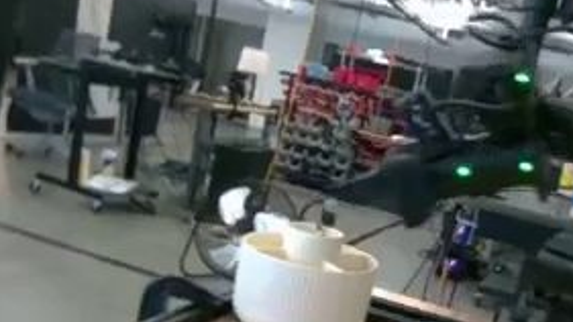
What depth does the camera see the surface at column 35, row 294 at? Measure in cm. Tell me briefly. Estimated at 241cm.
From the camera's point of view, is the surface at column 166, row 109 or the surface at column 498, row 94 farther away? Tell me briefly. The more distant is the surface at column 166, row 109.
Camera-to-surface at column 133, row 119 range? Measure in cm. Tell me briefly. Roughly 404cm from the viewpoint.
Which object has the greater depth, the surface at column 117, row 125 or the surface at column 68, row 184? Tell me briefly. Farther: the surface at column 117, row 125
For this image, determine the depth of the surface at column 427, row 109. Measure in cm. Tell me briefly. 56cm, roughly.
